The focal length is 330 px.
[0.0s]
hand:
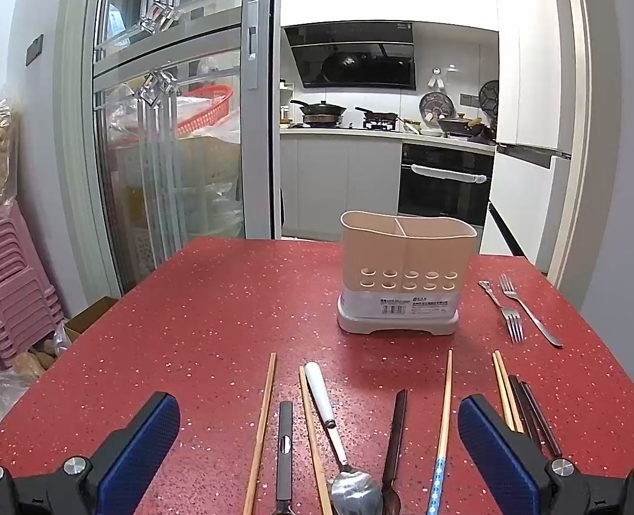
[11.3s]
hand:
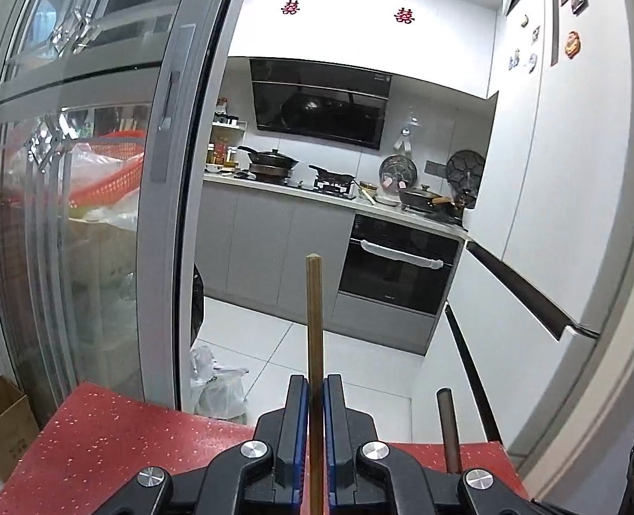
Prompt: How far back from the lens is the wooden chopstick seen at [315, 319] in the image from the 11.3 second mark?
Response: That's 12.2 centimetres.

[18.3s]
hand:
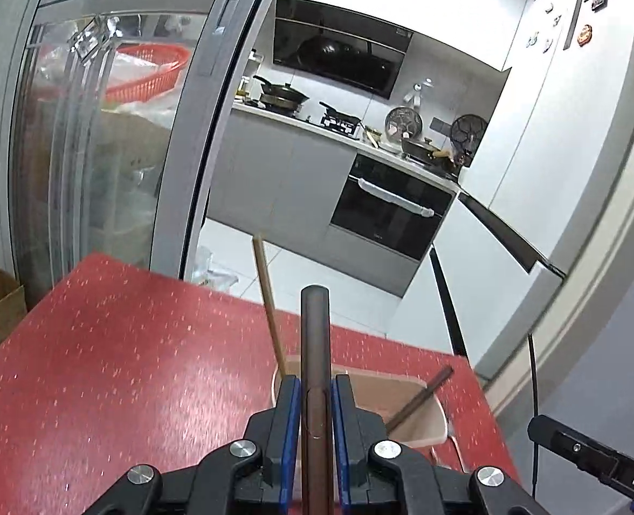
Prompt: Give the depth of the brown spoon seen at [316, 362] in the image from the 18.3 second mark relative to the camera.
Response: 11.6 centimetres.

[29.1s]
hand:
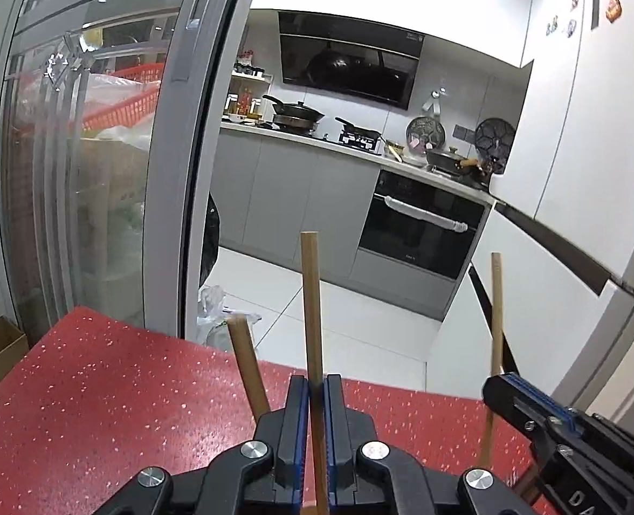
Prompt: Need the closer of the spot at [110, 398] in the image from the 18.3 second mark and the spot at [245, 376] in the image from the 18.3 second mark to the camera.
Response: The spot at [110, 398] in the image from the 18.3 second mark is nearer the lens.

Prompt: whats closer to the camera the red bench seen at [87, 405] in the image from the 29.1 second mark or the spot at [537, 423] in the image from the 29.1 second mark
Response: Going with the spot at [537, 423] in the image from the 29.1 second mark.

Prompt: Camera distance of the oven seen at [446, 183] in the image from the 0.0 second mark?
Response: Maybe 191.6 centimetres.

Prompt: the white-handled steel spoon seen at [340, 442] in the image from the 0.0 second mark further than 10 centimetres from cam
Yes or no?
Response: Yes.

